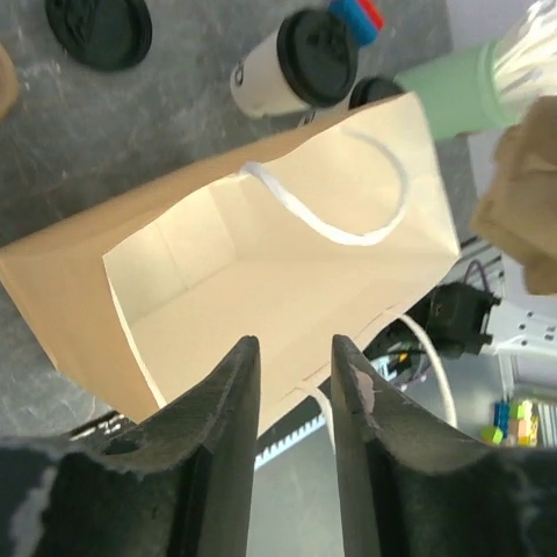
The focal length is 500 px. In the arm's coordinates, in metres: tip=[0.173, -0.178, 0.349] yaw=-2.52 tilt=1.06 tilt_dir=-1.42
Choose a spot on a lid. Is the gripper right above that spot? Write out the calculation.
Lid: at (102, 28)
Going straight down, the gripper lands at: (34, 307)
Offset right in the image ≈ 0.049 m
Offset up in the image ≈ 0.243 m
Image right, in the arm's axes = (cos(yaw), sin(yaw)) = (cos(-2.52), sin(-2.52)) = (-0.813, -0.582)
Image up, in the arm's axes = (-sin(yaw), cos(yaw)) = (0.582, -0.813)
Move = offset right · image right + offset up · image up = 0.049 · (-0.813, -0.582) + 0.243 · (0.582, -0.813) = (0.102, -0.226) m
Goal = tip + move = (0.173, -0.178) + (0.102, -0.226) = (0.275, -0.404) m
Length of the move = √(0.102² + (-0.226)²) = 0.248 m
Lined up (within 0.02 m)? 0.248 ≥ 0.02, so no
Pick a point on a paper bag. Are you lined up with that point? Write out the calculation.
Paper bag: at (201, 261)
Going straight down, the gripper lands at: (34, 307)
Offset right in the image ≈ 0.153 m
Offset up in the image ≈ 0.042 m
Image right, in the arm's axes = (cos(yaw), sin(yaw)) = (cos(-2.52), sin(-2.52)) = (-0.813, -0.582)
Image up, in the arm's axes = (-sin(yaw), cos(yaw)) = (0.582, -0.813)
Move = offset right · image right + offset up · image up = 0.153 · (-0.813, -0.582) + 0.042 · (0.582, -0.813) = (-0.100, -0.123) m
Goal = tip + move = (0.173, -0.178) + (-0.100, -0.123) = (0.073, -0.301) m
Length of the move = √((-0.100)² + (-0.123)²) = 0.159 m
Lined up (within 0.02 m)? 0.159 ≥ 0.02, so no
